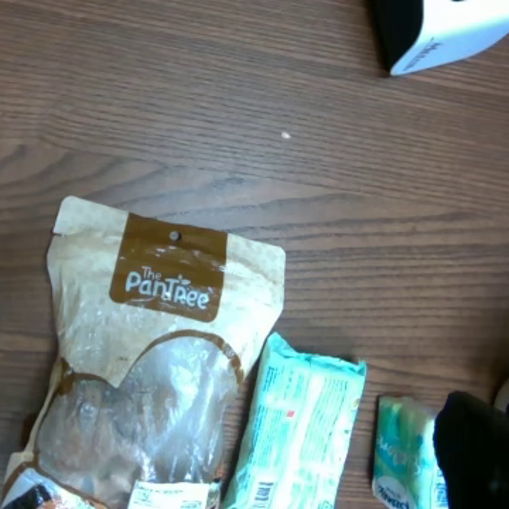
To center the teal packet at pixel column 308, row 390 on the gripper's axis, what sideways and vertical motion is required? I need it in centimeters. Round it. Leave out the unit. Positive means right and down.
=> 8, 14
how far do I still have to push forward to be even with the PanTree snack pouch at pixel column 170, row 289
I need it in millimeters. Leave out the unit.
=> 178
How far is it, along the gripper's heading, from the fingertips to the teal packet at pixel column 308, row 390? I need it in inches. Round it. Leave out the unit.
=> 6
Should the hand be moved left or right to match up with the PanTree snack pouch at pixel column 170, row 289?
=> left
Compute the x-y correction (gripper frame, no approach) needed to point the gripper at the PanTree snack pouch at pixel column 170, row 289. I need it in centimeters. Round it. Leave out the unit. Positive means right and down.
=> -1, 7
